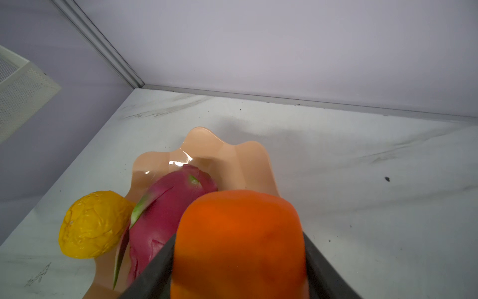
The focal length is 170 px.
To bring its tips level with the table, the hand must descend 12.9 cm.
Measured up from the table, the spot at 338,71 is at 3.8 cm.
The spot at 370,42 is 7.8 cm above the table.
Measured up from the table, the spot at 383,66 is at 4.8 cm.
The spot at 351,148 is 0.0 cm above the table.
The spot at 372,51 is 6.7 cm above the table.
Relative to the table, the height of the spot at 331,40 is 8.3 cm.
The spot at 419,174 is 0.0 cm above the table.
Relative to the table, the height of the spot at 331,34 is 9.0 cm.
